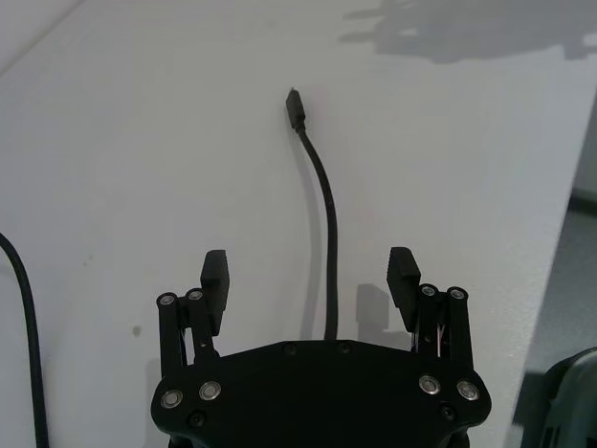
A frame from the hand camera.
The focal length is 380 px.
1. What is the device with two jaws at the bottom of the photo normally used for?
Gripping and holding objects
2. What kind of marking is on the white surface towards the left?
A small brownish spot
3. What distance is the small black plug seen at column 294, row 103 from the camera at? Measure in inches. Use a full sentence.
Along the camera's viewing axis, the small black plug seen at column 294, row 103 is 9.8 inches out.
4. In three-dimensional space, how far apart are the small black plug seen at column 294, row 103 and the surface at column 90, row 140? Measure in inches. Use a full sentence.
The distance separating the small black plug seen at column 294, row 103 and the surface at column 90, row 140 is roughly 6.8 inches.
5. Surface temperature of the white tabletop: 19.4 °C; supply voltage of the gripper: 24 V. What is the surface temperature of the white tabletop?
The surface temperature of the white tabletop is 19.4 °C.
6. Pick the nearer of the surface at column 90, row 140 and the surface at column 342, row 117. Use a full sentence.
Checking the surface at column 90, row 140 against the surface at column 342, row 117, the one with less depth is the surface at column 342, row 117.
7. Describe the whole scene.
A black two-fingered gripper reaches over a white surface, with a black cable lying between its open fingers. Part of another black cable runs along the left edge, and a grey floor shows on the right. Soft shadows fall across the surface.
